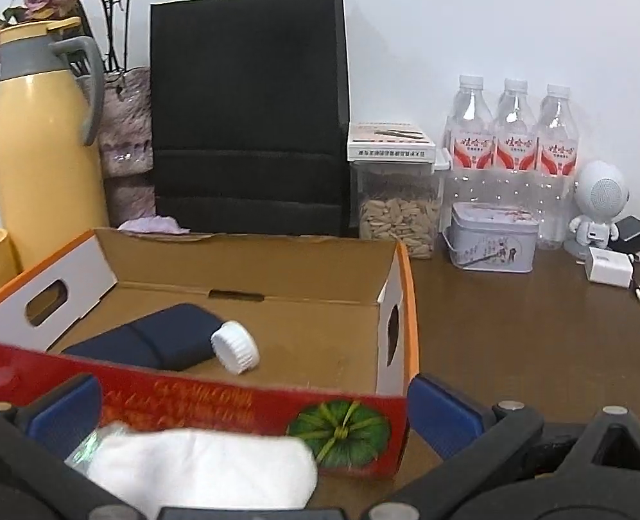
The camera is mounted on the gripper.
Which of the spot at (536, 12) and the tabletop at (579, 377) is at the front, depth-wise?
Answer: the tabletop at (579, 377)
I want to know how far the white cloth at (203, 467) is from the camera. Give it in inches.
Answer: 8.6 inches
Could you check which is nearer to the camera, the spot at (444, 208) or the spot at (519, 465)?
Answer: the spot at (519, 465)
The spot at (188, 28) or the spot at (357, 314), which one's closer?
Answer: the spot at (357, 314)
Check: the spot at (312, 155) nearer than 51 inches to camera?
Answer: yes
Tell me how far into the scene the spot at (172, 115) sits, measured from the camera. Give it in inches.
Answer: 22.8 inches
